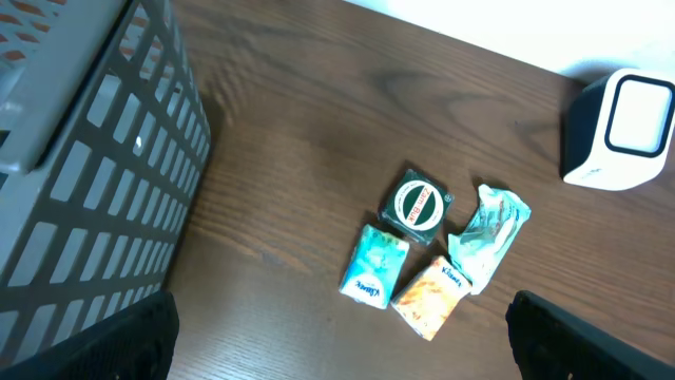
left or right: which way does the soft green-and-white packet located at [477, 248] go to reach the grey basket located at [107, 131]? left
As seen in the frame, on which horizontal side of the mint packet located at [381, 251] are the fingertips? left
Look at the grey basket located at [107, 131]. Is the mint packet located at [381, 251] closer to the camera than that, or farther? farther
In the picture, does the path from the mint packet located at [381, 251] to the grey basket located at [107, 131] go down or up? up
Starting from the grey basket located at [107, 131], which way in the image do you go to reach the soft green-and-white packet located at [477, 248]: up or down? down
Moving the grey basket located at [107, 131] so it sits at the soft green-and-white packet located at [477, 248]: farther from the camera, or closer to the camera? farther
